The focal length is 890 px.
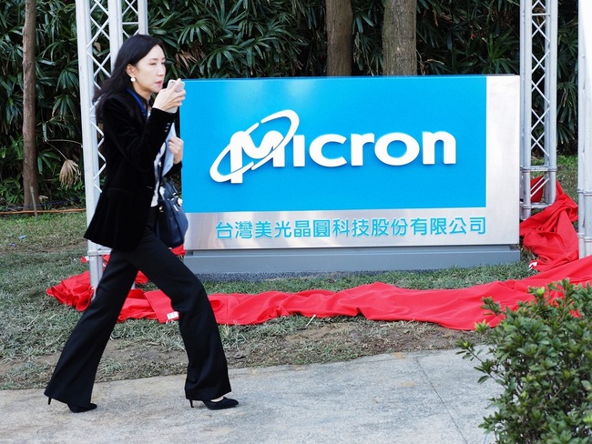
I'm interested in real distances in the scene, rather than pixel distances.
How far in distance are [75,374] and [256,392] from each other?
91cm

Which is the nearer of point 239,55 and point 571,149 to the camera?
point 239,55

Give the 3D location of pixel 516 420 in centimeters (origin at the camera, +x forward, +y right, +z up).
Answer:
(261, 65, -58)

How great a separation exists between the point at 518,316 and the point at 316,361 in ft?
8.15

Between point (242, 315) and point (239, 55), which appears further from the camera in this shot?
point (239, 55)

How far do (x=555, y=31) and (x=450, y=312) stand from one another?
377cm

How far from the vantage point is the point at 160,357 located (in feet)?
17.5

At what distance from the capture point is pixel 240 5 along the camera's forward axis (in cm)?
1298

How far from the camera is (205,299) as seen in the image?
165 inches

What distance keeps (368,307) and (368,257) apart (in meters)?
1.46

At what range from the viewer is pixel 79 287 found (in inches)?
262

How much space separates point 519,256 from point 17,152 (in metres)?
7.95

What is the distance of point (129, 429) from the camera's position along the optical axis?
4.11 metres

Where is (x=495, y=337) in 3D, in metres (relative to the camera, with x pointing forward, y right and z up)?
(2.73, 0.61, -0.35)

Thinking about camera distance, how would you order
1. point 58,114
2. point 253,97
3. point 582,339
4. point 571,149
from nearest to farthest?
1. point 582,339
2. point 253,97
3. point 58,114
4. point 571,149

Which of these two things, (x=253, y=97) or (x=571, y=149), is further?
(x=571, y=149)

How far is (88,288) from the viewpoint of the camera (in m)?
6.66

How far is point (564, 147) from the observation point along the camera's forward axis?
1494 centimetres

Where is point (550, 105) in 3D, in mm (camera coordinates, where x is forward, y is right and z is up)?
(8469, 2413, 1110)

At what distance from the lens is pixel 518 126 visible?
7.27 meters

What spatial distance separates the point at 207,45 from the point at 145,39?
8.96 metres

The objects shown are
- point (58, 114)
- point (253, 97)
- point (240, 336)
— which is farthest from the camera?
point (58, 114)

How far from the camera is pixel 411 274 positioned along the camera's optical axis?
286 inches
